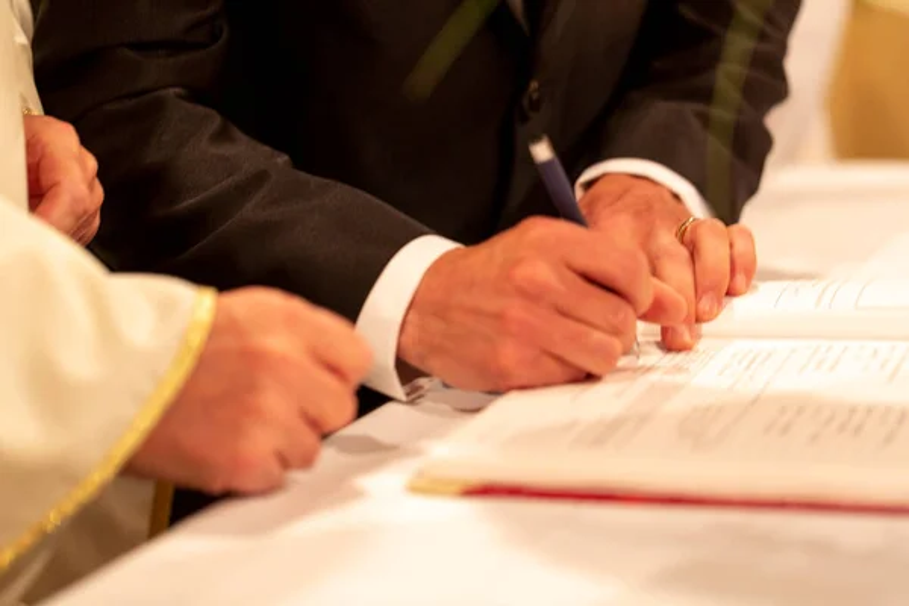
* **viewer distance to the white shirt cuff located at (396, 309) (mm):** 866
